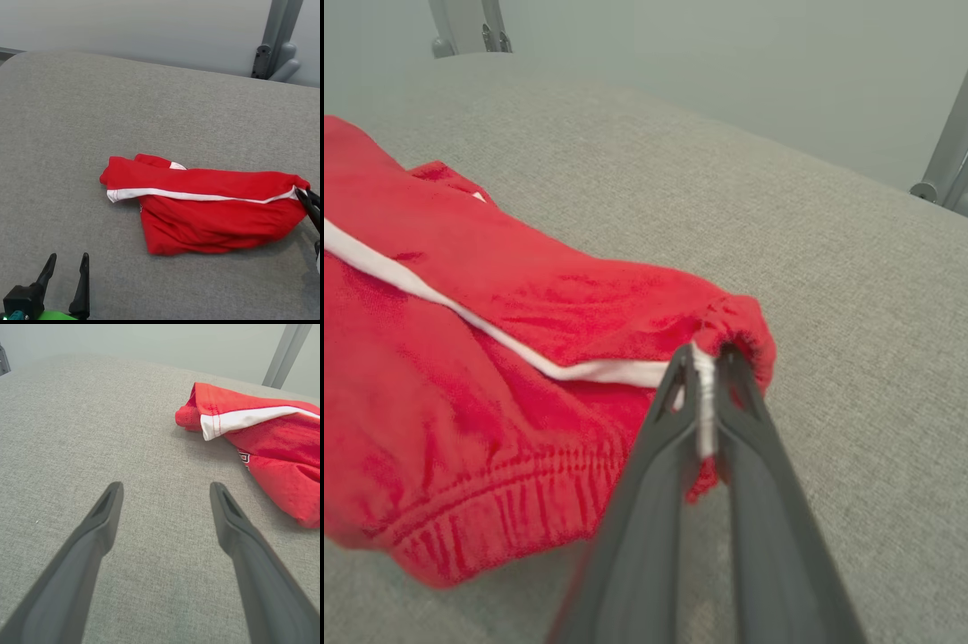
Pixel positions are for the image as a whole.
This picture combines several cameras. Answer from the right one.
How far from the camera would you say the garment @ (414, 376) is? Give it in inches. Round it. The camera is 6 in from the garment @ (414, 376).
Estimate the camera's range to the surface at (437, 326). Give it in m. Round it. Maybe 0.15 m.
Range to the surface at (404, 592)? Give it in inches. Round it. 6 in or so.
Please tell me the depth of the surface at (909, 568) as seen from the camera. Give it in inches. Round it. I'd estimate 5 in.
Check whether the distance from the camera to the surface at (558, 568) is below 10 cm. no
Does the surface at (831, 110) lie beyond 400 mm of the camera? yes
